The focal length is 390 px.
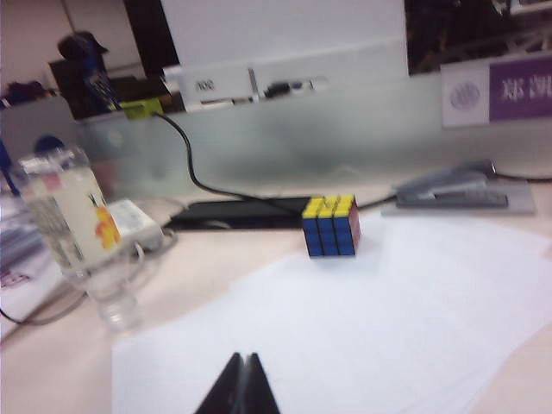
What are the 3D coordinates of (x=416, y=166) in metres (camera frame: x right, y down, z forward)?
(0.210, -0.060, 0.610)

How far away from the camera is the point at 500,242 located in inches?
17.04

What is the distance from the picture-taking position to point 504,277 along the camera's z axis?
381 mm

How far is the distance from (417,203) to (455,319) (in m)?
0.214

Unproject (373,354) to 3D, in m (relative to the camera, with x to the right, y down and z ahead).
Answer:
(0.078, 0.124, 0.329)

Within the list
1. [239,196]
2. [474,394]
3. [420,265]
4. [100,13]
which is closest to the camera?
[474,394]

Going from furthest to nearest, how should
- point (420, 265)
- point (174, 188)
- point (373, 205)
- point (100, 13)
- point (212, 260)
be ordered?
1. point (100, 13)
2. point (174, 188)
3. point (373, 205)
4. point (212, 260)
5. point (420, 265)

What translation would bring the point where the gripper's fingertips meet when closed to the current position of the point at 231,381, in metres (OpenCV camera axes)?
(-0.002, 0.000, -0.013)

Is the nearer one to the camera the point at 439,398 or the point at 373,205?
the point at 439,398

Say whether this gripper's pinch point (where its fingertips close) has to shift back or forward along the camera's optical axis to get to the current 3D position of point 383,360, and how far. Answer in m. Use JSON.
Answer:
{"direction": "forward", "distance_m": 0.225}

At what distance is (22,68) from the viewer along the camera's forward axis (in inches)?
144.56

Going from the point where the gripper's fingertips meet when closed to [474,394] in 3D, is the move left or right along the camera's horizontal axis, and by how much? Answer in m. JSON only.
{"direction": "right", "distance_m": 0.146}

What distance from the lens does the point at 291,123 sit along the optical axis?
649 millimetres

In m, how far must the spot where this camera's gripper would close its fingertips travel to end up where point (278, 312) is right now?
0.316

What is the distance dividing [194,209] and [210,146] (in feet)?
0.401

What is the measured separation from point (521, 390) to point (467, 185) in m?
0.284

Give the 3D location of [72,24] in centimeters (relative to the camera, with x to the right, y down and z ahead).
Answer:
(-212.9, -184.6, 400.8)

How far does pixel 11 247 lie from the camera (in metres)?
0.561

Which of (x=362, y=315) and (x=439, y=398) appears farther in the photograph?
(x=362, y=315)

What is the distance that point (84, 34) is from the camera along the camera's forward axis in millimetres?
888

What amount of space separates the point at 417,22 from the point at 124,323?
2.093 feet

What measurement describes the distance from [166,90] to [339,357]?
87.5cm

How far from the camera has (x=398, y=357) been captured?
12.62 inches

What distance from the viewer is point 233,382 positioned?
8.3cm

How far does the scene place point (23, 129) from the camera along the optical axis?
69.1 centimetres

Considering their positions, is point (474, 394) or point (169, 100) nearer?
point (474, 394)

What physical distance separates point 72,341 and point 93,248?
12.9 centimetres
